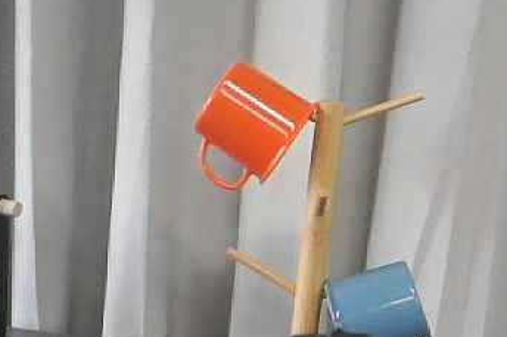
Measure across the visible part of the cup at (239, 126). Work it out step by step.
Actual size ≈ 6.8 cm
Opposite edges: (205, 104), (283, 155)
Size in the image = √((283 − 205)² + (155 − 104)²) = 93 px
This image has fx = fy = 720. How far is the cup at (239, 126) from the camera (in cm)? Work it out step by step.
Distance from the camera = focal length × actual size ÷ size in the image = 720 × 6.8 ÷ 93 = 52.6 cm
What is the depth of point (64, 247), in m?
0.781
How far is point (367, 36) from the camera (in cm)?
68.9
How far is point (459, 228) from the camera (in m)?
0.686
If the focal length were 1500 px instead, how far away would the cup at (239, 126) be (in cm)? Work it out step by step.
Distance from the camera = focal length × actual size ÷ size in the image = 1500 × 6.8 ÷ 93 = 109.7 cm
